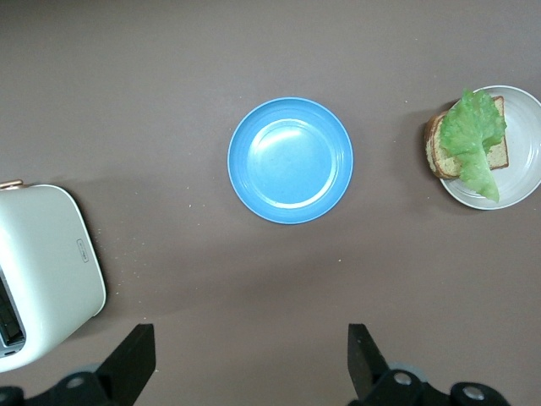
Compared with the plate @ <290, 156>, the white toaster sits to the left in the photo.
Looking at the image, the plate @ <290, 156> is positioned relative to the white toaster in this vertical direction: up.
